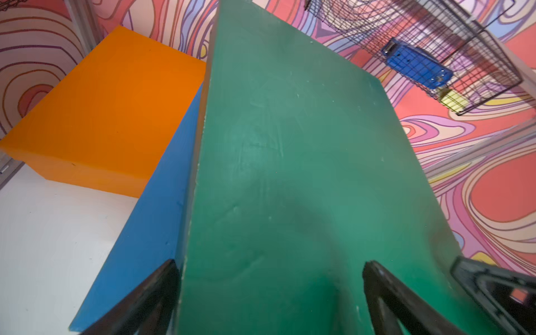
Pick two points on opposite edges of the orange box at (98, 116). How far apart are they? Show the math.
True size ≈ 34.3 cm
Edges: (62, 182), (142, 36)
Size in pixels = √((142 - 62)² + (182 - 36)²) = 166 px
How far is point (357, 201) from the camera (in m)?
0.141
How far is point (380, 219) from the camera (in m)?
0.144
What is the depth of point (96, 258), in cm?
33.1
